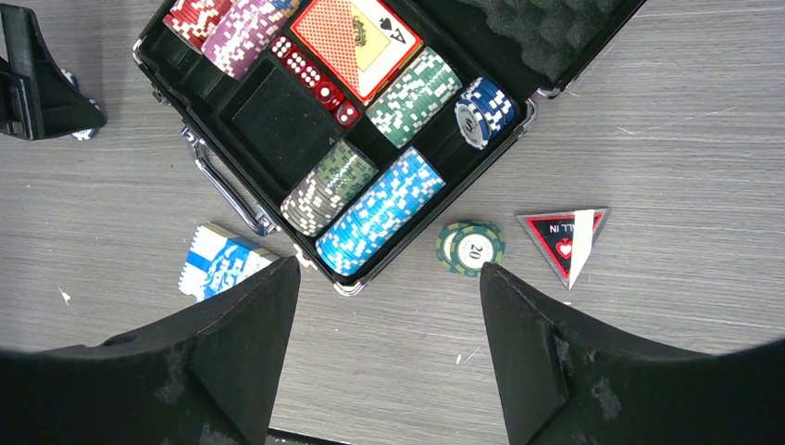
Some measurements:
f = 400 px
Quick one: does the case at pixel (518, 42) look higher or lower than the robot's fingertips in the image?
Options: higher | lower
higher
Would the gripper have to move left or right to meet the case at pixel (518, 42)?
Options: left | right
right
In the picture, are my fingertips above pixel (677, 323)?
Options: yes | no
yes
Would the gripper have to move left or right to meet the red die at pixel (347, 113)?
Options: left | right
left
